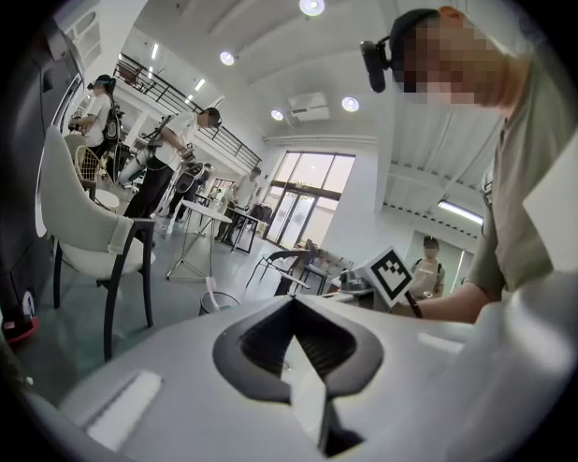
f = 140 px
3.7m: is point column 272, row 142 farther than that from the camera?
Yep.

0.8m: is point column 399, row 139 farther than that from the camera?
Yep.

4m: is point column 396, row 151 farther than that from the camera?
Nope.

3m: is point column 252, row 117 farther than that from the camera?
Yep.

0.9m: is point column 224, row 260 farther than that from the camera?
Yep.

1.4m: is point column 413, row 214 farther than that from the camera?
Yep.

